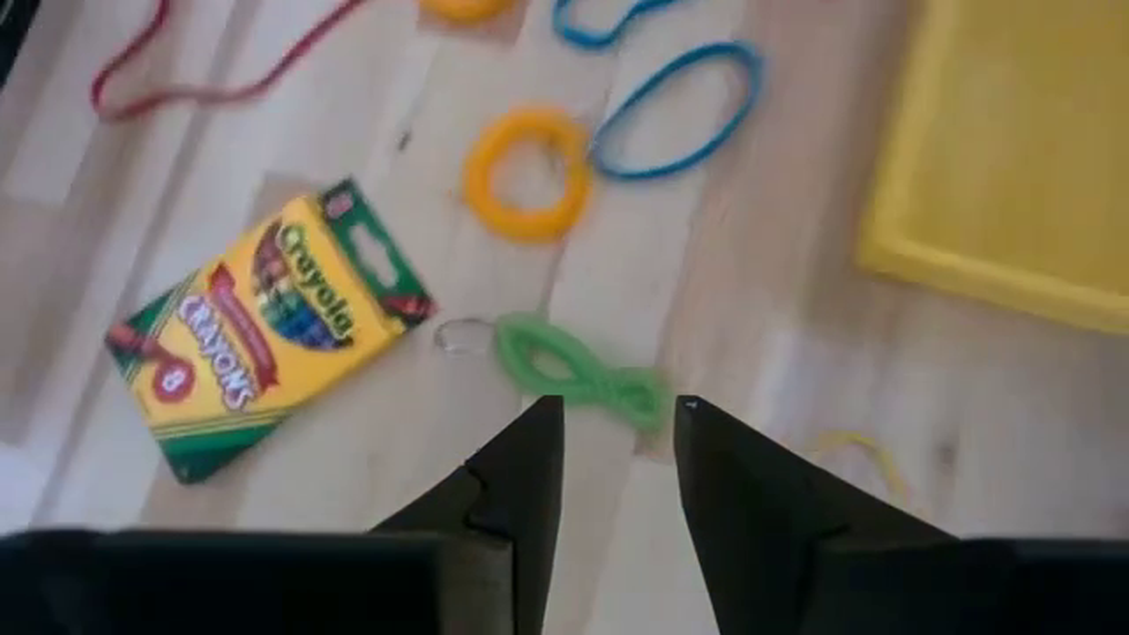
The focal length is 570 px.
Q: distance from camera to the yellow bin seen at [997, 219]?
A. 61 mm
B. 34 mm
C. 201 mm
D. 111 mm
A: C
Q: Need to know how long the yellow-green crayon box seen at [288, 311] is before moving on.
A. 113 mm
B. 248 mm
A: A
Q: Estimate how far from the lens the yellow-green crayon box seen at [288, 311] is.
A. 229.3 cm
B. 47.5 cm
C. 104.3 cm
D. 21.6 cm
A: D
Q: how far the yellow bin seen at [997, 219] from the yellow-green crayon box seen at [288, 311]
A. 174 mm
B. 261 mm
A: B
